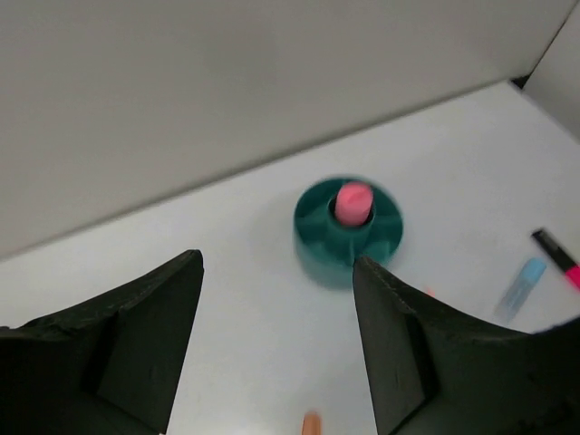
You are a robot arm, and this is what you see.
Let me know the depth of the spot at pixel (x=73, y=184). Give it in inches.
about 20.5 in
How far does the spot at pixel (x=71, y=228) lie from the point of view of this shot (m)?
about 0.574 m
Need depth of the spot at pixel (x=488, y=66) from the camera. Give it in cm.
about 70.4 cm
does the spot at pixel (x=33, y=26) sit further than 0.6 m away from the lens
no
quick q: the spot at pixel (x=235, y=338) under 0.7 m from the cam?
yes
